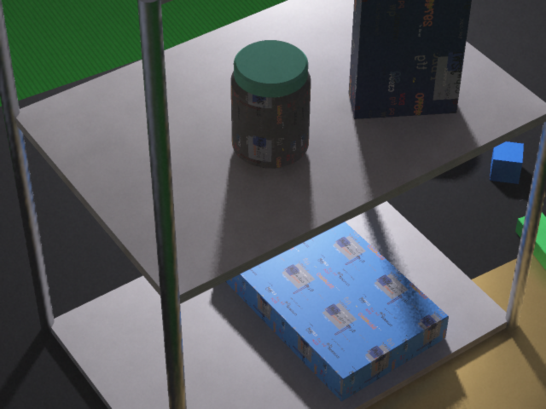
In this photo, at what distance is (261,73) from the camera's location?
1110 mm

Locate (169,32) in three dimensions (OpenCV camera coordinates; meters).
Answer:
(-0.232, -0.385, 3.011)

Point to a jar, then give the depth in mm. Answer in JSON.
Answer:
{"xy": [270, 104], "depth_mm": 1112}

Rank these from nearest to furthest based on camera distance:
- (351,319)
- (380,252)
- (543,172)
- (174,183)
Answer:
(174,183)
(543,172)
(351,319)
(380,252)

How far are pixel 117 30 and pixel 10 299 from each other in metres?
1.63

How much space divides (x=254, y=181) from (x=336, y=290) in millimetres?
288

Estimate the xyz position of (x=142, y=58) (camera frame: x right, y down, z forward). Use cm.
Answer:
(-8.6, -9.6, 88.6)

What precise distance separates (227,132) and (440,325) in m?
0.34

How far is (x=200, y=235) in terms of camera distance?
1110 mm

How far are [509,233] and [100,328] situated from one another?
1.576 feet

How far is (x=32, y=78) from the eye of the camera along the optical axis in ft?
9.48

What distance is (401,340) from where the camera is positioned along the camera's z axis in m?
1.36

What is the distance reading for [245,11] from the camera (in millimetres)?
3070

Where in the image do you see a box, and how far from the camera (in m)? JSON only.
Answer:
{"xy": [342, 309], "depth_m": 1.391}

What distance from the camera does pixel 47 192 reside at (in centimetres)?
158.3

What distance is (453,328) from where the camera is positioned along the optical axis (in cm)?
142.2

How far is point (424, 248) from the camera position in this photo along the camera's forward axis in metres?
1.51

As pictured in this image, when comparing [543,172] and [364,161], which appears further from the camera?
[543,172]

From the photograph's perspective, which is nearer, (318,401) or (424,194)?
(318,401)
